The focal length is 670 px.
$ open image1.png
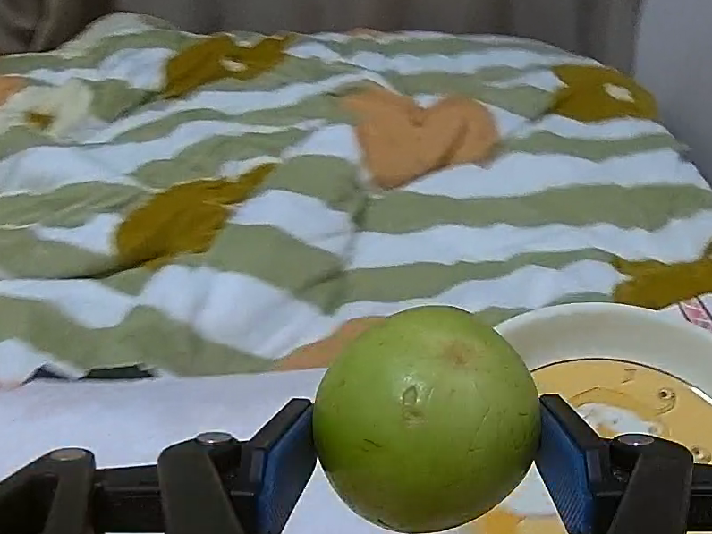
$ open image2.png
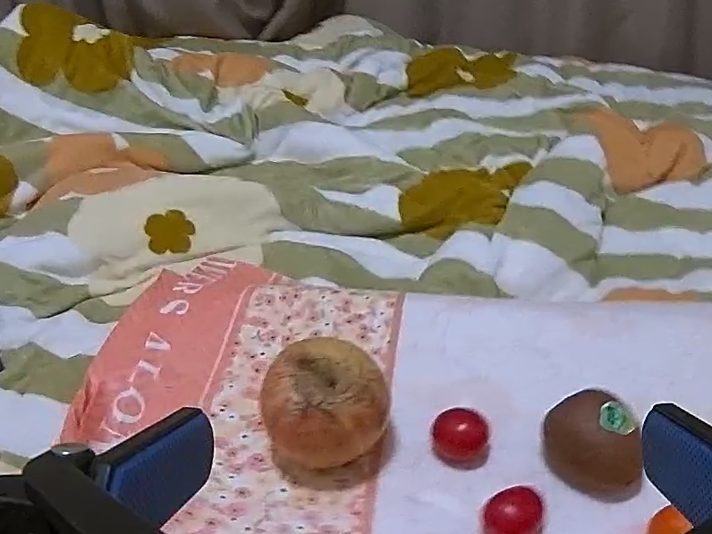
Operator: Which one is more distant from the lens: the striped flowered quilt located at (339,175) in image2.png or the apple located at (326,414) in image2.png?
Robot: striped flowered quilt
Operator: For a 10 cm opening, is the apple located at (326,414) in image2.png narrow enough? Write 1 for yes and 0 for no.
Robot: 1
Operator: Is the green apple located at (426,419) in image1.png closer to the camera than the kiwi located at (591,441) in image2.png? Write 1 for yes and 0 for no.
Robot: 1
